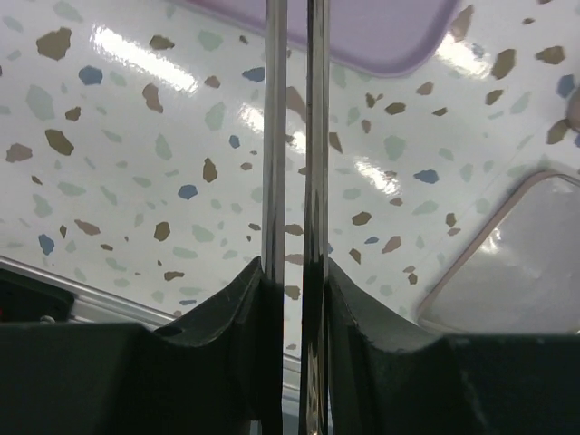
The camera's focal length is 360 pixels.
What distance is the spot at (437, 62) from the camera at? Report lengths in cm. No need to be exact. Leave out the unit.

23

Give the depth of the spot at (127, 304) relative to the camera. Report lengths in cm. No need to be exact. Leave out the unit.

34

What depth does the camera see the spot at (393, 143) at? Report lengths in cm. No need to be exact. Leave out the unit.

26

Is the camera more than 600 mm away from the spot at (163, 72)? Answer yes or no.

No.

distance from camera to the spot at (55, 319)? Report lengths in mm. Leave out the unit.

335

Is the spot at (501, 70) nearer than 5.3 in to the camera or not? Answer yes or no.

No.

